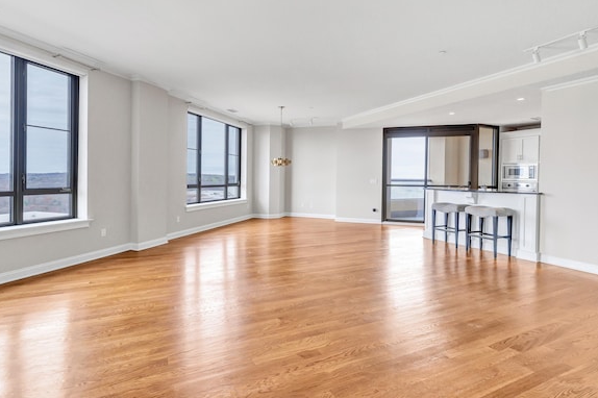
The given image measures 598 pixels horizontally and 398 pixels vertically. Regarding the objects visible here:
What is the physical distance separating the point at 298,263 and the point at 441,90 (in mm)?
3924

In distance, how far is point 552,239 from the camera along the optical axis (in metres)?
5.21

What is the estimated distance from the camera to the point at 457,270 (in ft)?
15.9

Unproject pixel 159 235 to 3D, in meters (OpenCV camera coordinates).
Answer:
(-2.50, 0.66, 6.38)

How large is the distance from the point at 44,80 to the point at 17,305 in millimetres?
2872

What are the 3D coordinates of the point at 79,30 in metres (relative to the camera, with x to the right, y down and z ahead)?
(-2.41, -1.85, 3.86)

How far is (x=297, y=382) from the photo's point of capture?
2.15 m

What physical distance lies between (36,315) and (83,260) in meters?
2.03

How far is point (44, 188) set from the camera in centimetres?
459

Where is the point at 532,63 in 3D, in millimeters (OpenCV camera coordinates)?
(3074, -1788, 4669)

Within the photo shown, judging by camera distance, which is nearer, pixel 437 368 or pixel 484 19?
pixel 437 368

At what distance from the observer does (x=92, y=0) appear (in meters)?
3.17

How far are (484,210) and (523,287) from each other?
1882mm

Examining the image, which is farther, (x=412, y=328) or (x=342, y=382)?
(x=412, y=328)

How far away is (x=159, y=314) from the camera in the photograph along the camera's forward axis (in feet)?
10.5

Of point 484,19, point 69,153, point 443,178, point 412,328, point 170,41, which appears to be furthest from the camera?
point 443,178

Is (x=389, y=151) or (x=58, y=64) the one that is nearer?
(x=58, y=64)

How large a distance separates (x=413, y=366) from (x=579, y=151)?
4360mm

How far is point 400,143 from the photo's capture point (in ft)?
31.2

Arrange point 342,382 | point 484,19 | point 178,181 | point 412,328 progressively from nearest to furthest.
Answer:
point 342,382 → point 412,328 → point 484,19 → point 178,181

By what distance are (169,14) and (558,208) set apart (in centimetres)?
562

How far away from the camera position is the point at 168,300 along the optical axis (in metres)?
3.55

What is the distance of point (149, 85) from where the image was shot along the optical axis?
5.94 m
